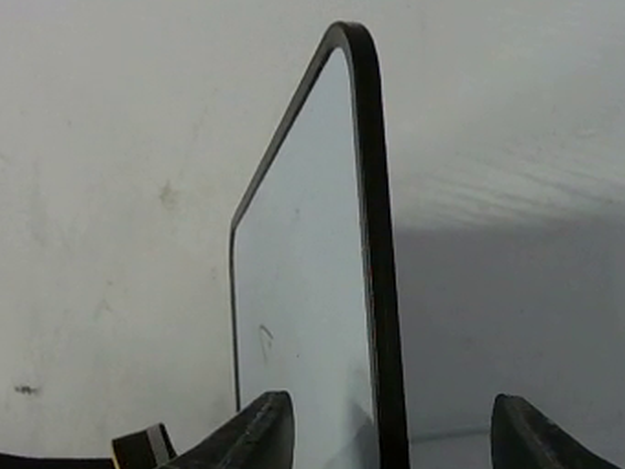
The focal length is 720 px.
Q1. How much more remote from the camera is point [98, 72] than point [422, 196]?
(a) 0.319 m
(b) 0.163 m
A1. b

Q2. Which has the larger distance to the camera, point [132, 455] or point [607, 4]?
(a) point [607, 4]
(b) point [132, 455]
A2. a

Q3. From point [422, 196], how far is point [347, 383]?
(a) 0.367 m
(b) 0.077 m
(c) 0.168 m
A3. c

